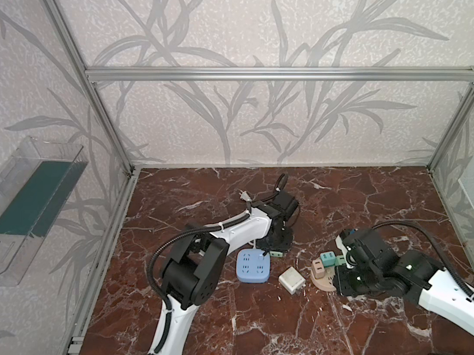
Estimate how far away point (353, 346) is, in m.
0.824
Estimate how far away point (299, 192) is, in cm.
116.7
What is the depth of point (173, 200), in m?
1.144
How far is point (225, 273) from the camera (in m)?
0.959
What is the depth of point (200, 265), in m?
0.558
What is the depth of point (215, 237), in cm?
58.5
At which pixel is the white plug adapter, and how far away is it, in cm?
(291, 278), 91.5 cm
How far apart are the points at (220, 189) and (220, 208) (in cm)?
9.3
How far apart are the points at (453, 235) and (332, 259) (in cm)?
46.1
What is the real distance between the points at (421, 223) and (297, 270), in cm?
46.8
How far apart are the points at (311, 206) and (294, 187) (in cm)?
10.3
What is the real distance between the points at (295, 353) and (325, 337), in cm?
9.0
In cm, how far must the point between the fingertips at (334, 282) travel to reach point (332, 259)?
12.0
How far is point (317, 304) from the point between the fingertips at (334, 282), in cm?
14.2
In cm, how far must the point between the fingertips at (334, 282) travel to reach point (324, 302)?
14.2
